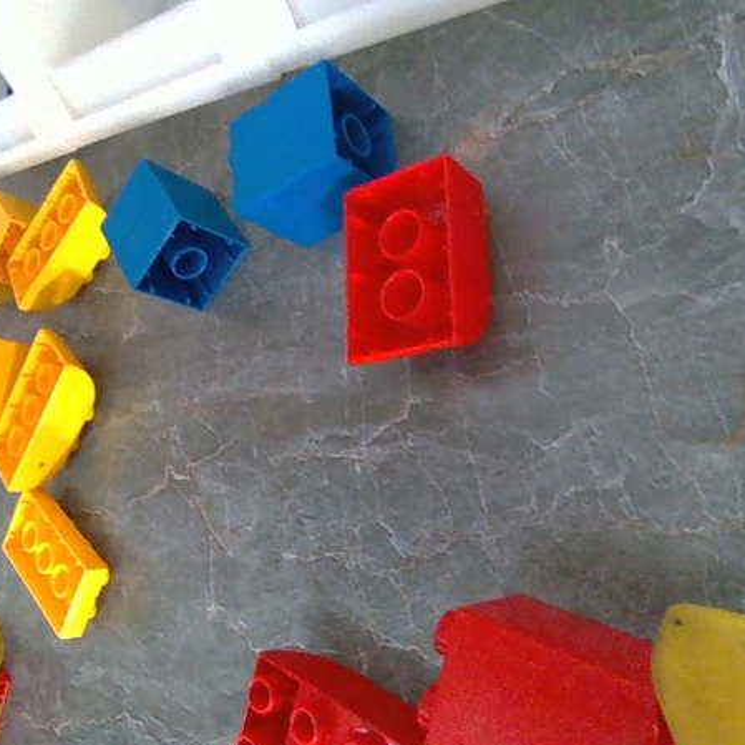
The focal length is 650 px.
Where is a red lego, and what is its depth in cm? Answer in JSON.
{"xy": [417, 231], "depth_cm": 16.5}
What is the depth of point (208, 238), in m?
0.23
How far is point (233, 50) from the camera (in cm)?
19.6
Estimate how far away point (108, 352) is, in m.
0.28
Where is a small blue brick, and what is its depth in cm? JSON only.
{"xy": [317, 140], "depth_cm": 17.2}
